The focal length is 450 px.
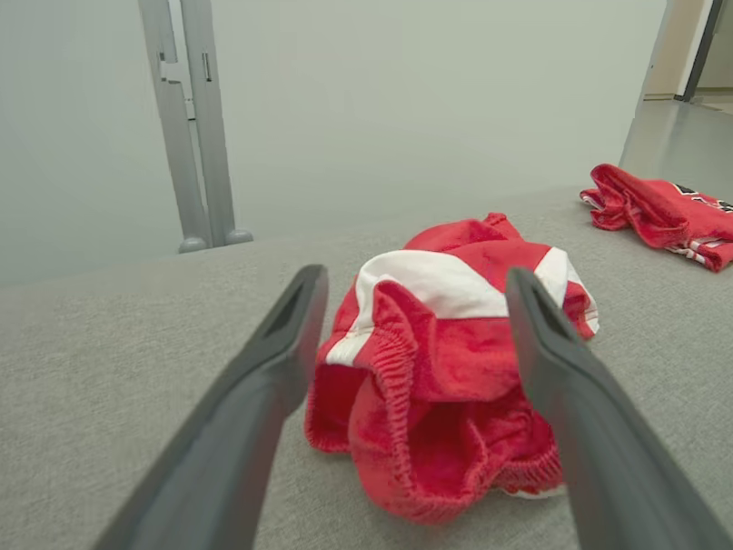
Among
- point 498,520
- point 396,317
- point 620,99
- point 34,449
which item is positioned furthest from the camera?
point 620,99

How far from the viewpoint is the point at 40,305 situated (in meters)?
0.331

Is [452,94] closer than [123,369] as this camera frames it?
No

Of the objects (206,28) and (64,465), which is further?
(206,28)

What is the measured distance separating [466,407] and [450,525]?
5.8 centimetres

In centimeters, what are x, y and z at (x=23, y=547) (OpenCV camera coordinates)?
(-13.9, 11.0, 18.6)

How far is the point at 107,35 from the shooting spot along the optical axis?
1.745 ft

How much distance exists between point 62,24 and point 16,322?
1.286ft

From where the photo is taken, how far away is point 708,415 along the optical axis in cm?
25.2

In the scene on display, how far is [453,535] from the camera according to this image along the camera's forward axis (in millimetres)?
194

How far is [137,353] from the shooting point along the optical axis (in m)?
0.283

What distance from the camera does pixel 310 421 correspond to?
8.14 inches

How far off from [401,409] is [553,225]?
38.8cm

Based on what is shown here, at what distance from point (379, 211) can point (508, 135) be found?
0.315 meters

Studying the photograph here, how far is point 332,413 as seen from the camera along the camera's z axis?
20.7cm

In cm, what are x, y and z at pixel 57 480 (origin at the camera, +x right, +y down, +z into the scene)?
(-14.0, 9.3, 21.1)

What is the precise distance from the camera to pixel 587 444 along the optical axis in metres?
0.067

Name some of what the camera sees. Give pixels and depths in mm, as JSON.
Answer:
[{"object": "garment", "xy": [448, 371], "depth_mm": 171}]
